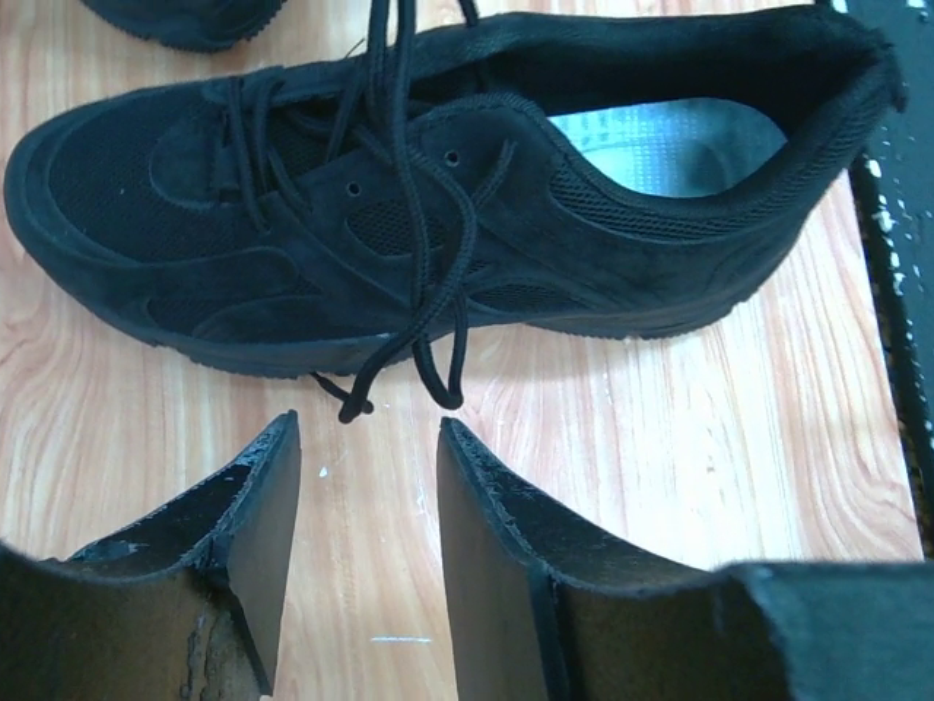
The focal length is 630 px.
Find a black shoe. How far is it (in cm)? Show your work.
Location: (288, 237)
Edges: (92, 310), (890, 49)
Size in the image = √((890 - 92)² + (310 - 49)²) = 840 px
Physical size ≈ 24.5 cm
Distance = focal length · physical size / size in the image = 630 · 24.5 / 840 = 18.4 cm
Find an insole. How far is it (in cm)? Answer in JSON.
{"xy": [683, 146], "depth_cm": 21.8}
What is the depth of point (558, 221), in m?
0.172
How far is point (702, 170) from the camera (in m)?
0.215
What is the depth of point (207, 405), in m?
0.256
